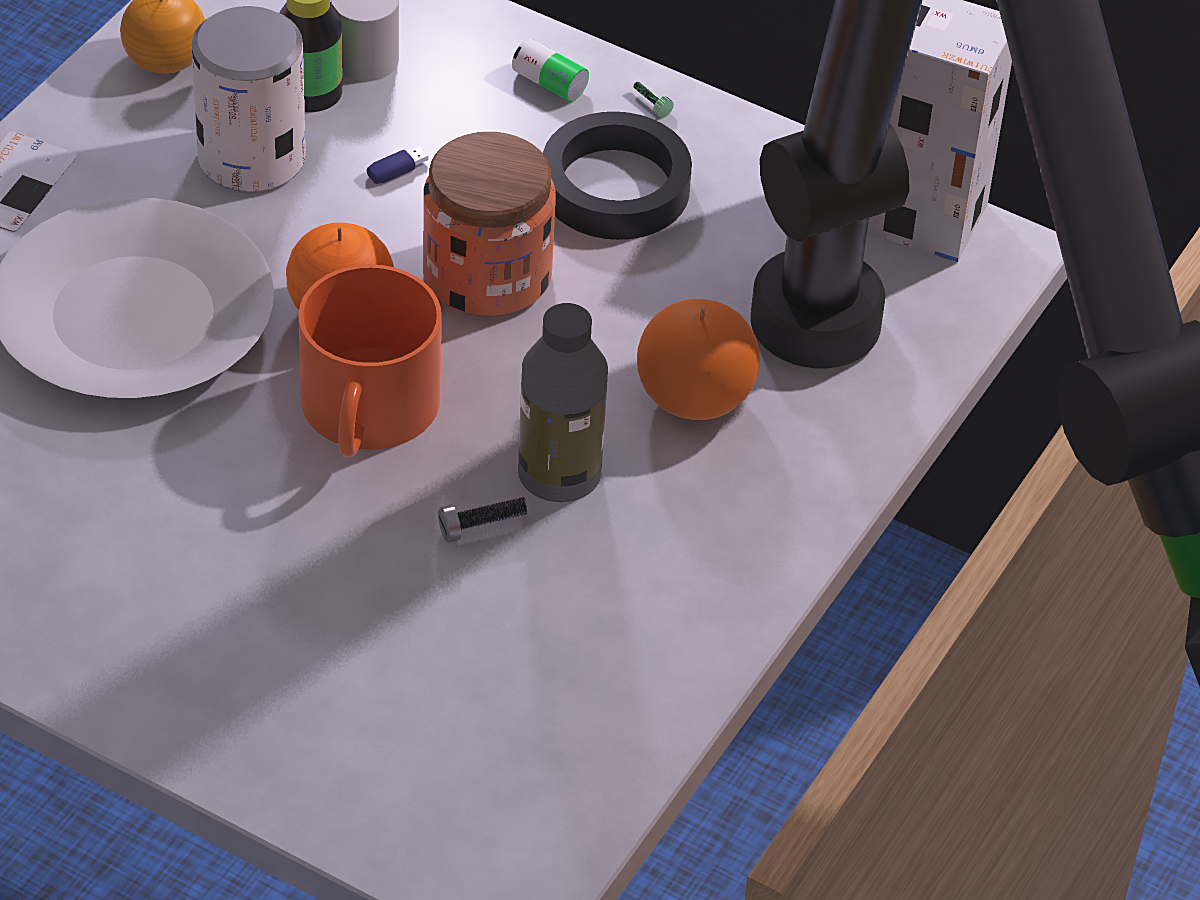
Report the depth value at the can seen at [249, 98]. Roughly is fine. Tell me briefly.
About 2.4 m from the camera.

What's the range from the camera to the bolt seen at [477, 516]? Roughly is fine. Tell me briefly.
2.2 m or so.

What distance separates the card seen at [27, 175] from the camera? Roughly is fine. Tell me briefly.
Roughly 2.4 m from the viewpoint.

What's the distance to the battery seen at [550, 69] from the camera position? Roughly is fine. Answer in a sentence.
I'd estimate 2.5 m.

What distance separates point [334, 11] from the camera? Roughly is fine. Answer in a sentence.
Its depth is about 2.5 m.

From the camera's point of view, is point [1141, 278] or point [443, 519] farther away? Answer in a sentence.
I think point [443, 519].

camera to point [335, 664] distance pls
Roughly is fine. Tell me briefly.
Approximately 2.2 m.

